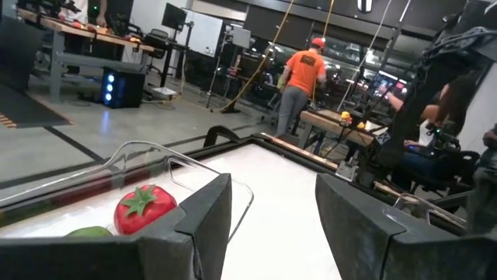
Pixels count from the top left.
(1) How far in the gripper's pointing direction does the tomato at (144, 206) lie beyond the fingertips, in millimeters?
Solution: About 139 millimeters, forward only.
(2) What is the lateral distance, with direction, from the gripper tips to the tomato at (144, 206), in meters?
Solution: Should be 0.129 meters to the left.
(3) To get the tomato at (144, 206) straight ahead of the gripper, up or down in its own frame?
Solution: Shift down.
